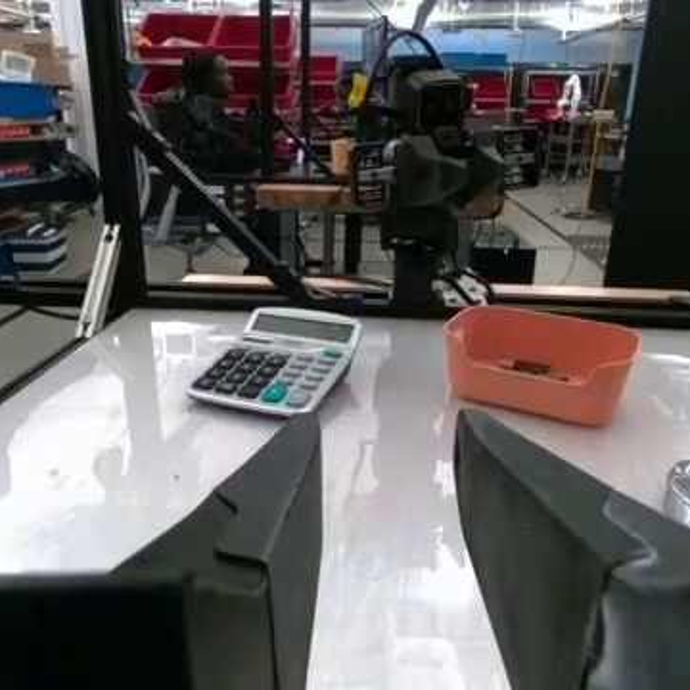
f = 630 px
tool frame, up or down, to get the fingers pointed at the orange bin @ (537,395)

down

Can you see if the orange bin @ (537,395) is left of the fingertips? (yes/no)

no

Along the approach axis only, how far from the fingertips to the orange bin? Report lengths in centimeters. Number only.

37.1

